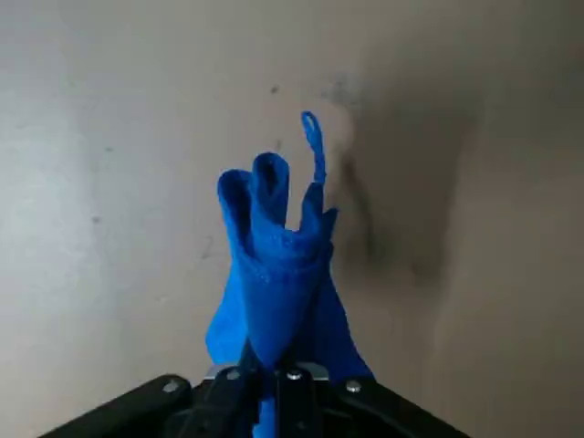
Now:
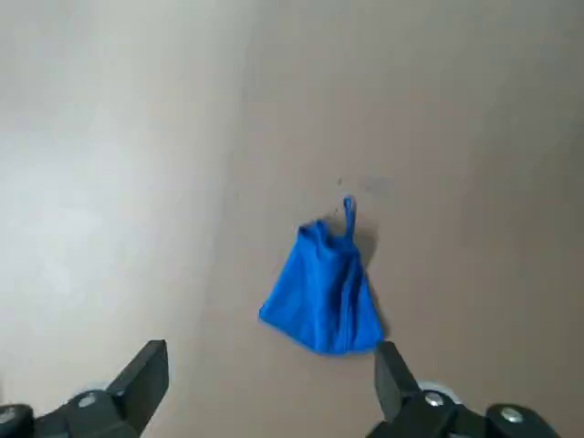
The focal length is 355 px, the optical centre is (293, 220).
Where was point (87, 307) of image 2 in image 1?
out of view
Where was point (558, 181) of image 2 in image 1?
out of view
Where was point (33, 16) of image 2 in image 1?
out of view
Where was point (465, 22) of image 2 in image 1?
out of view
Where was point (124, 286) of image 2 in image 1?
out of view
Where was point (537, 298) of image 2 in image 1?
out of view
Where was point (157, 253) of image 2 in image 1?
[16, 260]
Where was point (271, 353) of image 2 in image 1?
hidden
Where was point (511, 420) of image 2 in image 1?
on the gripper
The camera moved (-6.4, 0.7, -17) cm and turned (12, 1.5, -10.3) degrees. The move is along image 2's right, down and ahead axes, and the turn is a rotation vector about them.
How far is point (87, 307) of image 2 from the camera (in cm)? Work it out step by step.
Same point in image 1: out of view, so can't triangulate
Depth ≈ 44.0 cm
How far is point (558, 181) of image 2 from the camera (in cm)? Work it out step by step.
Same point in image 1: out of view, so can't triangulate
Depth ≈ 41.0 cm
